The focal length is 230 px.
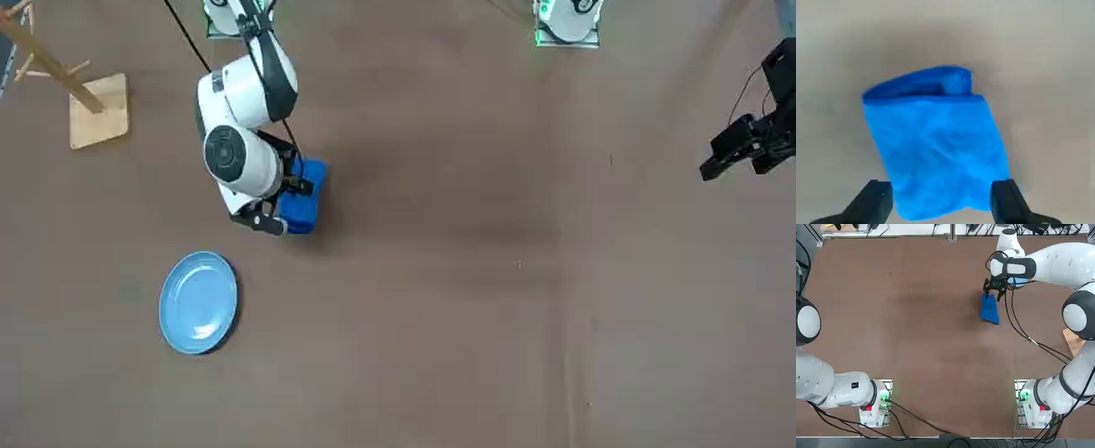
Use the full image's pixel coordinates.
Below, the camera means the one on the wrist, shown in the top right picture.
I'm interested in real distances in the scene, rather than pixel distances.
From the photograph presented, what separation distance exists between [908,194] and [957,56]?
0.144m

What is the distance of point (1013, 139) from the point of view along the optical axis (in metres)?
0.249

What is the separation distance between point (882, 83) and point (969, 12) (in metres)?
0.099

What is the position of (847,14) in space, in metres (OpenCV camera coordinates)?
(-0.084, -0.084, 0.201)

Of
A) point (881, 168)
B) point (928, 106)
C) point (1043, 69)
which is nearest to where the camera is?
point (928, 106)

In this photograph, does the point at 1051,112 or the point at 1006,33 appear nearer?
the point at 1006,33

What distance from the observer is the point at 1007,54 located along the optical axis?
0.213 metres

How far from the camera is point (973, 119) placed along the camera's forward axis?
205 mm

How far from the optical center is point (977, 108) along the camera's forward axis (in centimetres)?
20.2

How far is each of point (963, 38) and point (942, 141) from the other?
9.6 centimetres

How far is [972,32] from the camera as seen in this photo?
0.675ft

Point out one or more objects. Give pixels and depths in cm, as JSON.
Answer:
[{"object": "folded blue cloth", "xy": [934, 148], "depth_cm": 21.3}]

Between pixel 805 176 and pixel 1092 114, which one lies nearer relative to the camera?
pixel 1092 114

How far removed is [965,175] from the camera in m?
0.227

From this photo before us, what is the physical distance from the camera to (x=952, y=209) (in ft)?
0.812

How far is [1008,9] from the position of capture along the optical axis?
198 millimetres

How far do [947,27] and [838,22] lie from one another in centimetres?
9.5

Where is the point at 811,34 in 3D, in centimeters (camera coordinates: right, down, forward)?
(-11.7, -6.8, 20.7)
